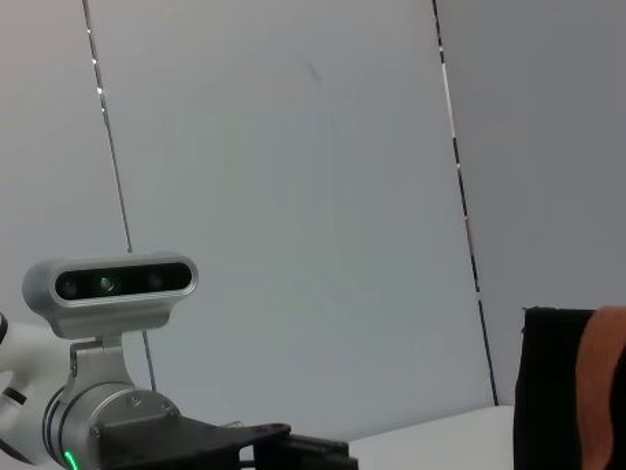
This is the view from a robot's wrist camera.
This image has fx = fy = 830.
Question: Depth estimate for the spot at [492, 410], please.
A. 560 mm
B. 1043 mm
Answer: B

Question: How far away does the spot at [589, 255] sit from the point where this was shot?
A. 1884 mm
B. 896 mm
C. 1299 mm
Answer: B

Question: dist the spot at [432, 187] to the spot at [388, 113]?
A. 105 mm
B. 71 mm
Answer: A

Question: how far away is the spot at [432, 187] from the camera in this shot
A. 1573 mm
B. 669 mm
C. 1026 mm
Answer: C

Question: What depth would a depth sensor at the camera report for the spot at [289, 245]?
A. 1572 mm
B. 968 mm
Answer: B

